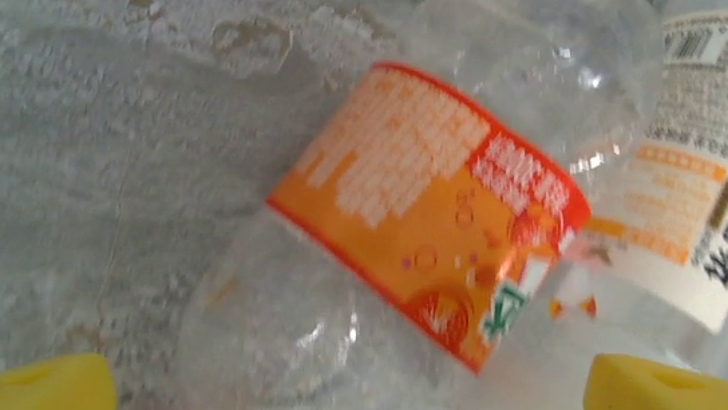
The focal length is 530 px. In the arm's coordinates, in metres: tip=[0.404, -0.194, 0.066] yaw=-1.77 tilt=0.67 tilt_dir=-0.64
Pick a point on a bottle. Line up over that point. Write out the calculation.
Bottle: at (428, 213)
Going straight down, the gripper lands at: (328, 372)
Offset right in the picture ≈ 0.013 m
Offset up in the picture ≈ 0.030 m
Picture right, in the arm's axes = (cos(yaw), sin(yaw)) = (cos(-1.77), sin(-1.77)) = (-0.198, -0.980)
Picture up, in the arm's axes = (-sin(yaw), cos(yaw)) = (0.980, -0.198)
Move = offset right * picture right + offset up * picture up = 0.013 * (-0.198, -0.980) + 0.030 * (0.980, -0.198) = (0.027, -0.019) m
Goal = tip + move = (0.404, -0.194) + (0.027, -0.019) = (0.431, -0.213) m
Length of the move = sqrt(0.027^2 + (-0.019)^2) = 0.033 m
Already lined up (within 0.02 m)? 0.033 >= 0.02, so no
